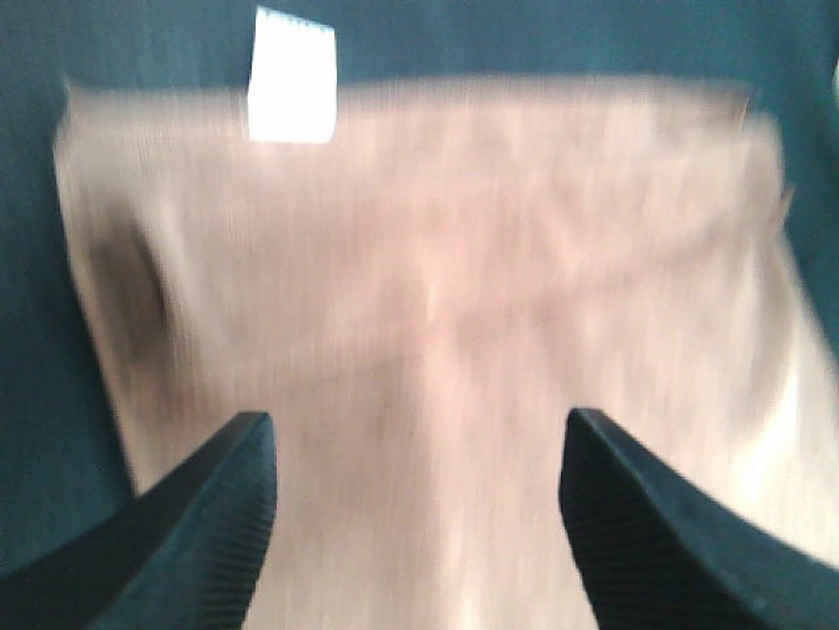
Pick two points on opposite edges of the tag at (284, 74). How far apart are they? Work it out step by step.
Real size ~ 2.9 cm
Endpoints: (252, 73), (336, 76)
Size in the image = sqrt((336 - 252)**2 + (76 - 73)**2) = 84 px
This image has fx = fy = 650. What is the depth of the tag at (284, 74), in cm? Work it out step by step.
Distance from the camera = focal length * real size / size in the image = 650 * 2.9 / 84 = 22.4 cm
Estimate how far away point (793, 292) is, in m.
0.339
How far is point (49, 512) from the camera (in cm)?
14.6
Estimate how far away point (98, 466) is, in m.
0.154
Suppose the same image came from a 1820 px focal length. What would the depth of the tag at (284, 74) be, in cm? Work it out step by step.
Distance from the camera = focal length * real size / size in the image = 1820 * 2.9 / 84 = 62.8 cm
